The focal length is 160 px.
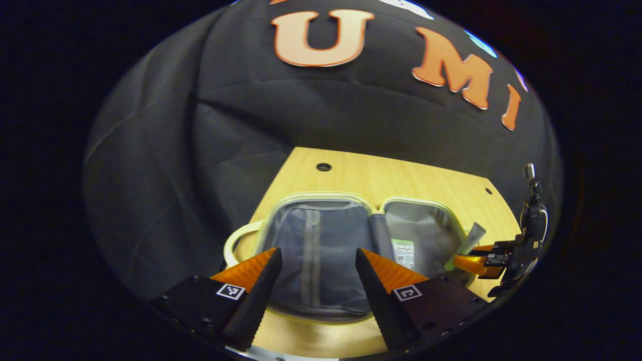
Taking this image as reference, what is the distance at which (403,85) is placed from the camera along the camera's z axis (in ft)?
1.232

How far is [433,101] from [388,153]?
295 mm

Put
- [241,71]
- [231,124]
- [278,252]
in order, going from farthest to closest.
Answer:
1. [231,124]
2. [241,71]
3. [278,252]

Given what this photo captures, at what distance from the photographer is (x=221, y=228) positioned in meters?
0.718

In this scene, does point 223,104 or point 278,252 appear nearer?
point 278,252

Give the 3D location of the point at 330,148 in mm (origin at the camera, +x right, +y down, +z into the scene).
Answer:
(42, -156, 617)

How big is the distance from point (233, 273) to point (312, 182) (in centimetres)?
40.4

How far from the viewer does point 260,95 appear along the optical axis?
0.467m

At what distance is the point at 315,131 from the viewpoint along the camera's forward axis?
1.895 ft

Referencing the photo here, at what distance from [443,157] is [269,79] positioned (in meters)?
0.721

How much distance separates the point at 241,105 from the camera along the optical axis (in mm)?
494

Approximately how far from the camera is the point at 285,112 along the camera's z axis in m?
0.526

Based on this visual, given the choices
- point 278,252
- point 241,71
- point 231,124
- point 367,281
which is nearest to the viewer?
point 367,281

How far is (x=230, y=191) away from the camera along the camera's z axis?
0.703 m

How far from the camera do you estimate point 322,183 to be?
1.593ft

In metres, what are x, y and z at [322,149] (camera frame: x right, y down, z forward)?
(0.008, -0.154, 0.630)

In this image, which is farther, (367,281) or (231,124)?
(231,124)

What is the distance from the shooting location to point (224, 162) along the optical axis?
63.4 cm

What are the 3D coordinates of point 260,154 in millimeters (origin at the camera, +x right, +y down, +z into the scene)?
(-262, -143, 660)

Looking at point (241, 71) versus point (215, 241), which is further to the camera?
point (215, 241)

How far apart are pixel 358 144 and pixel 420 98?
307 mm

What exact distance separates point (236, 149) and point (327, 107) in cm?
43.0

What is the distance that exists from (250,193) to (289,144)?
34.3 centimetres
